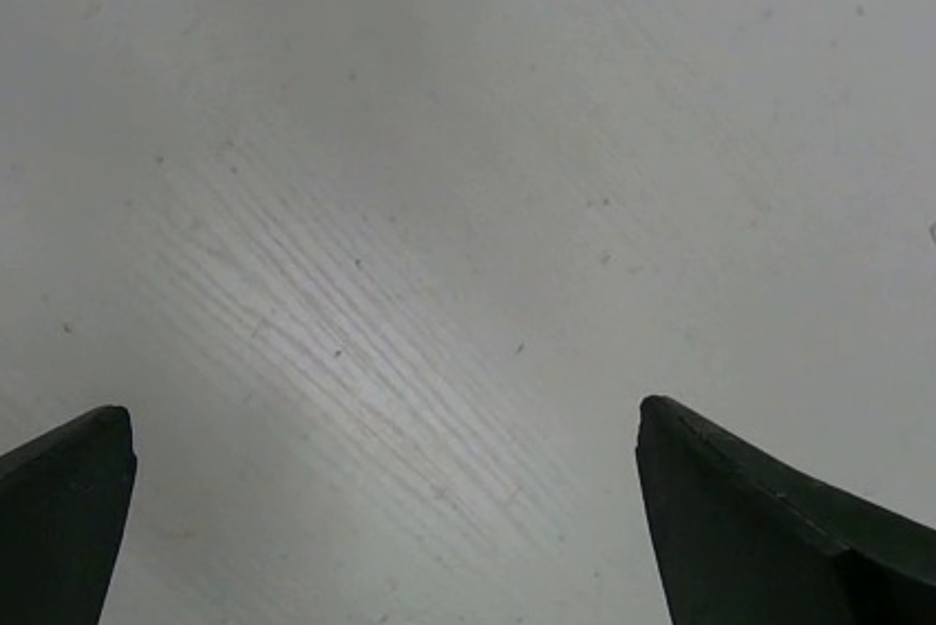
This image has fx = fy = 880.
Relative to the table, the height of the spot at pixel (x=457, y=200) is 0.0 cm.
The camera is 25.2 cm above the table.
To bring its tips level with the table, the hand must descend 11.0 cm.
